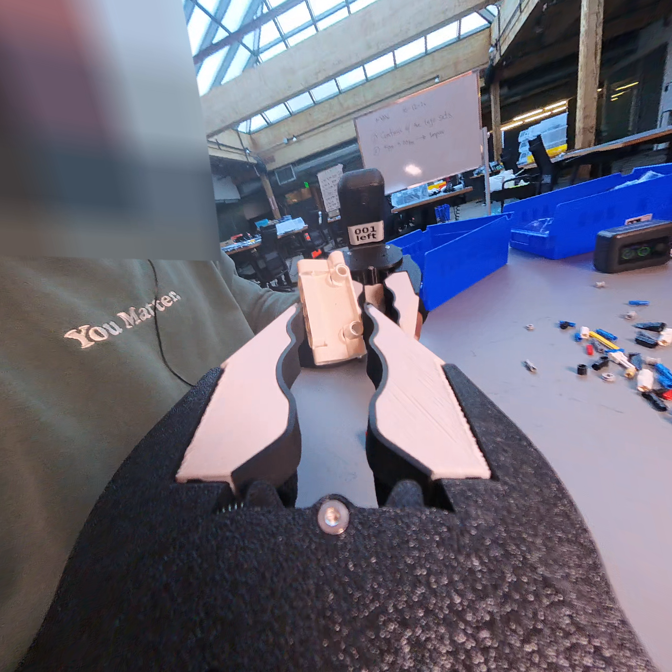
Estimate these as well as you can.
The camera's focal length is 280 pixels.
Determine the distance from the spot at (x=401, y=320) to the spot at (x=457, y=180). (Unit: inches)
It's about 129.7 inches.
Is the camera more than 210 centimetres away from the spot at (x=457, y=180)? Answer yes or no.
yes
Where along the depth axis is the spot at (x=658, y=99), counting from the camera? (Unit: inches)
The spot at (x=658, y=99) sits about 183.2 inches away.
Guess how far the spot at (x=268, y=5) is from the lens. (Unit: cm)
456.2 centimetres, roughly.
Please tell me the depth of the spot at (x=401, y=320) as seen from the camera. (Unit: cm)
Roughly 24.6 centimetres from the viewpoint.
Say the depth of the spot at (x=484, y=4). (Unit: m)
The spot at (x=484, y=4) sits about 3.814 metres away.
